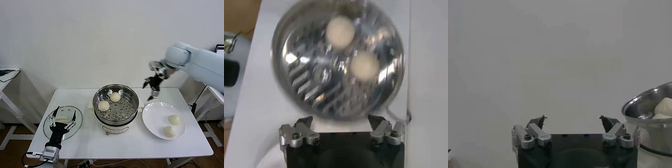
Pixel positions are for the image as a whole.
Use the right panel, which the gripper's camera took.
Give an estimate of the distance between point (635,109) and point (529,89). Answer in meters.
0.40 meters
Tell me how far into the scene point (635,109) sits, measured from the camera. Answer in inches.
17 inches
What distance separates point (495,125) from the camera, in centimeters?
64 centimeters
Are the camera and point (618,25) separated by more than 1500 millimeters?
No
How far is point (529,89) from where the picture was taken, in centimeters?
62 centimeters
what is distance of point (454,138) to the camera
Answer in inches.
26 inches
